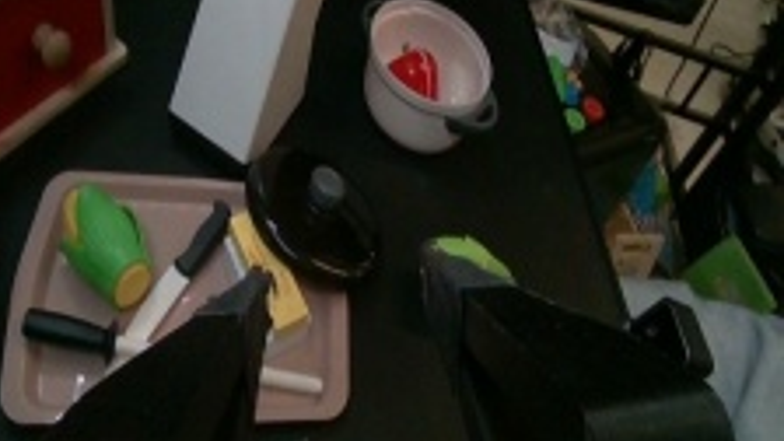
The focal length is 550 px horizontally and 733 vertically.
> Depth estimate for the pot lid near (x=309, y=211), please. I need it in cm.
The depth is 38 centimeters.
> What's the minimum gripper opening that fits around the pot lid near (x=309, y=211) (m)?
roughly 0.07 meters
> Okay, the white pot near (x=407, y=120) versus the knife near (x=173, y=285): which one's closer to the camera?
Should be the knife.
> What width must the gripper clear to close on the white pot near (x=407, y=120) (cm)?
The white pot near (x=407, y=120): about 11 centimeters.
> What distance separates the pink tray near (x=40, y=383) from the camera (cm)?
That's 32 centimeters.
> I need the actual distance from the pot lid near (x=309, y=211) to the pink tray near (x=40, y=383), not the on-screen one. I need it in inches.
7 inches or so.
